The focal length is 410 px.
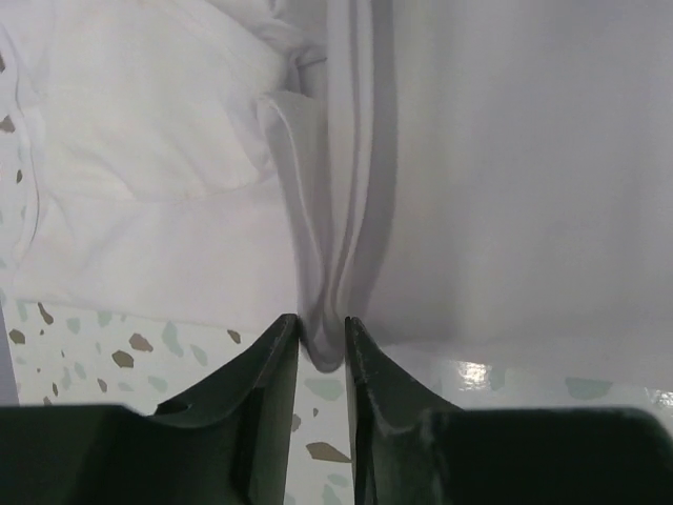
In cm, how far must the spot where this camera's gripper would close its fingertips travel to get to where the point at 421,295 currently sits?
5.5

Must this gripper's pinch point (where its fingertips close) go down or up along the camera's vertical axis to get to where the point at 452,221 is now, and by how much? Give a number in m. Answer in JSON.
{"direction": "up", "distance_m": 0.039}

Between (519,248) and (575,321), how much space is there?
0.035 metres

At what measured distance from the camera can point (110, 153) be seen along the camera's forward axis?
230 mm

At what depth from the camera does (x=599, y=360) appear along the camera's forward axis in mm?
158

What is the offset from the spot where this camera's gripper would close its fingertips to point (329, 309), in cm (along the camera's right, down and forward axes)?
(0.2, -0.2, 2.3)

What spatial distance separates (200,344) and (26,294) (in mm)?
160

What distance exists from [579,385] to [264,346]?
0.428 feet

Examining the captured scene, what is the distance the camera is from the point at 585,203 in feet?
0.495

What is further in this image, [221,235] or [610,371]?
[221,235]

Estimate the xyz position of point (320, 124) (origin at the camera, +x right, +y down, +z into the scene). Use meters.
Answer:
(-0.010, -0.055, 0.173)

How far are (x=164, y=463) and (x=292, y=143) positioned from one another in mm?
133

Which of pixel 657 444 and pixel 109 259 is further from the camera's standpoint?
pixel 109 259

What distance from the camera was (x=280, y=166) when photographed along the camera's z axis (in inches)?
6.52

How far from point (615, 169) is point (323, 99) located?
4.62 inches

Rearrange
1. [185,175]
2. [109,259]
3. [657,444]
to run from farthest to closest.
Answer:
[109,259] > [185,175] > [657,444]

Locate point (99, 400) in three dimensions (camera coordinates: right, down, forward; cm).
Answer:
(-17.5, 10.4, 29.1)

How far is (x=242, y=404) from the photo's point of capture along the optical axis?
0.240 feet

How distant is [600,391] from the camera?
160 millimetres

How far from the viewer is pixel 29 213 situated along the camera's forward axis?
0.932ft

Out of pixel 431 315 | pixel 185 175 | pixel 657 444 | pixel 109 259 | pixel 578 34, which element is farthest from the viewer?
pixel 109 259

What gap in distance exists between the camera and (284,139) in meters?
0.166

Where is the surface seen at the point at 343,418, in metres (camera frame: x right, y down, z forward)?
(0.000, 0.083, 0.210)

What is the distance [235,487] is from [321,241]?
0.377 feet

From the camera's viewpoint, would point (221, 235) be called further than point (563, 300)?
Yes

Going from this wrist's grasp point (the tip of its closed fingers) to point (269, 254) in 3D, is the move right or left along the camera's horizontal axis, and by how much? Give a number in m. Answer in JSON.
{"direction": "left", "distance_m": 0.029}

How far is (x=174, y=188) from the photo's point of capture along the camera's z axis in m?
0.221
